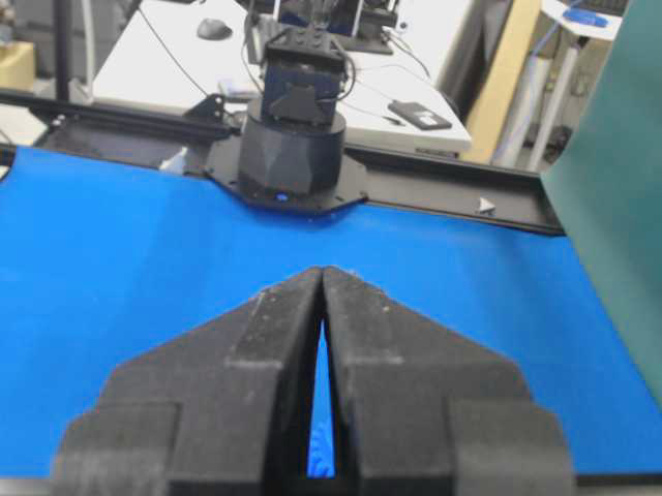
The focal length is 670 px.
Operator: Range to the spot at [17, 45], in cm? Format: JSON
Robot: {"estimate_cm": 256.3}
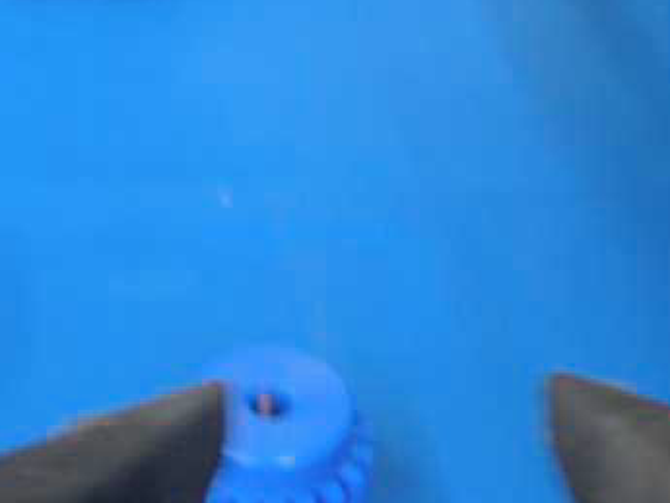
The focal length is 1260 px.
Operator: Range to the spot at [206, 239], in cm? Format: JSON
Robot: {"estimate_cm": 51.4}
